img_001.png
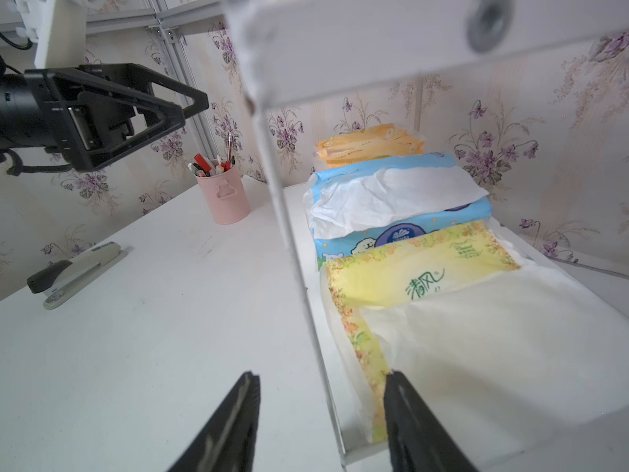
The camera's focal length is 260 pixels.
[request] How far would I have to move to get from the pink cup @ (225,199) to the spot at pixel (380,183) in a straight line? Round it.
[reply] 49 cm
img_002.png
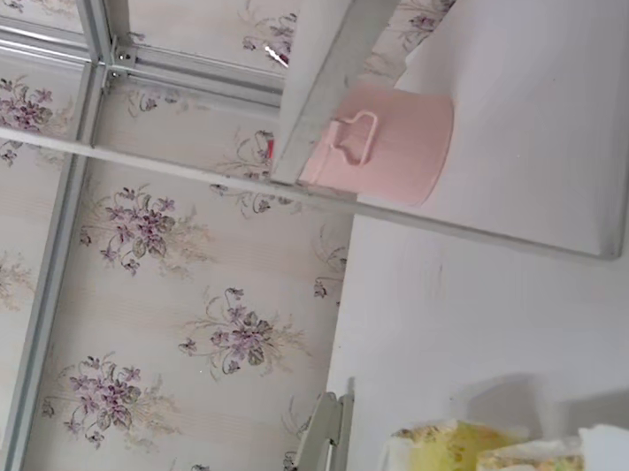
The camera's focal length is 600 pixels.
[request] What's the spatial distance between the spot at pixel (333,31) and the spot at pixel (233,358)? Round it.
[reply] 67 cm
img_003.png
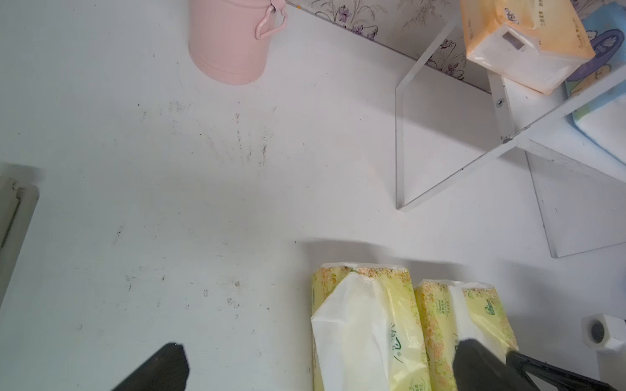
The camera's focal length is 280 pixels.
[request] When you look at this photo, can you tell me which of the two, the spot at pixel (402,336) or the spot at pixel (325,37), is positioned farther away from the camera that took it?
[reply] The spot at pixel (325,37)
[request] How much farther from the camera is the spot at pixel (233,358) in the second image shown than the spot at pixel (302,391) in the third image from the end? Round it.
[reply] 48 cm
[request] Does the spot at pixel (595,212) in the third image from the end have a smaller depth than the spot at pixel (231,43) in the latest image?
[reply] No
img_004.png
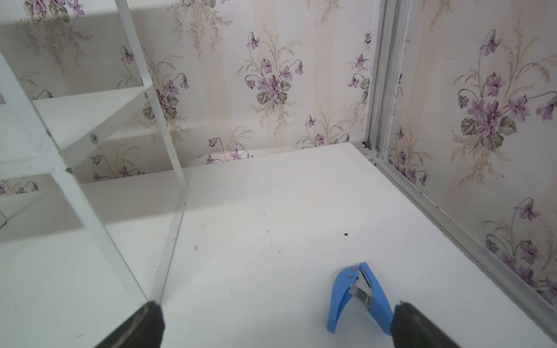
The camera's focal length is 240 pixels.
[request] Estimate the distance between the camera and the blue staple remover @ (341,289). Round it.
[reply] 22 cm
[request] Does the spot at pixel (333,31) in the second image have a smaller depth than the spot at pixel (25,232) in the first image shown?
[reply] Yes
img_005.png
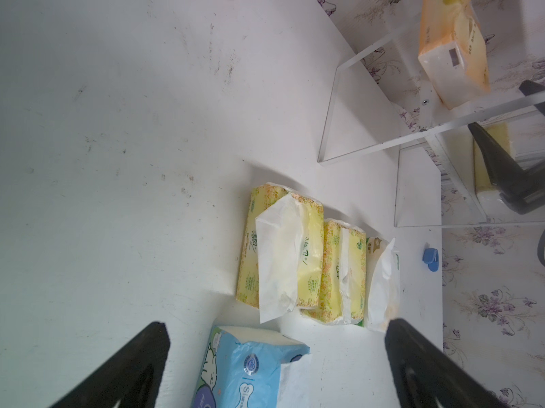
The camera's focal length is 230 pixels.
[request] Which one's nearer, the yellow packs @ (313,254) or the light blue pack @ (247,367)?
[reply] The light blue pack
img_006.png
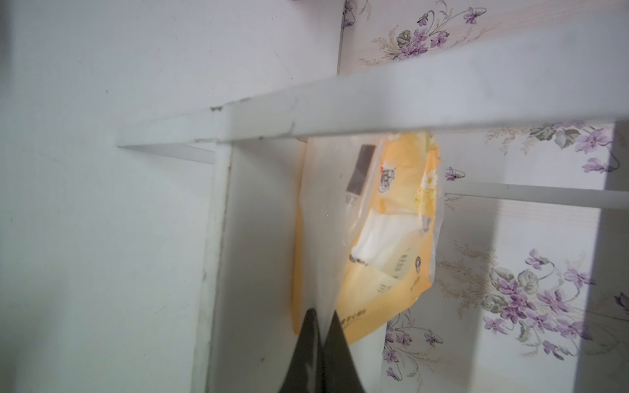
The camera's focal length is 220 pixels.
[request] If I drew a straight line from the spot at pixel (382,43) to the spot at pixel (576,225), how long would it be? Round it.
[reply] 37 cm
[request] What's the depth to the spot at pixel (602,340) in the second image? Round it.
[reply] 30 cm
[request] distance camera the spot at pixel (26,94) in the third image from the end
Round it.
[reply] 13 cm
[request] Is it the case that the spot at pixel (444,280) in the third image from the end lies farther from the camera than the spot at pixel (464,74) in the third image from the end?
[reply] No
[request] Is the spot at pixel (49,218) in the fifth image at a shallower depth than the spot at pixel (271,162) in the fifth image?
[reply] Yes
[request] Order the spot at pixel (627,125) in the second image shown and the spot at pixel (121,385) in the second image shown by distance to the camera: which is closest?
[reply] The spot at pixel (627,125) in the second image shown
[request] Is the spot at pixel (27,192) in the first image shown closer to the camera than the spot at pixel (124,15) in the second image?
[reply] Yes
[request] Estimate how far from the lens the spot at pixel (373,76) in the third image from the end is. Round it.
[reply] 51 cm
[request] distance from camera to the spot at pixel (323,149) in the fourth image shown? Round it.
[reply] 50 cm
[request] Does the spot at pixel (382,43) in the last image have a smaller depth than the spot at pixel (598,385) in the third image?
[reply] No
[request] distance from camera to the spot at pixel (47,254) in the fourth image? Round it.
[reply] 30 cm
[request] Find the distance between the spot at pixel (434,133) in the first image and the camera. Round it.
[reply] 47 cm
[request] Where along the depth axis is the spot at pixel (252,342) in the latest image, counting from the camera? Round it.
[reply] 9 cm
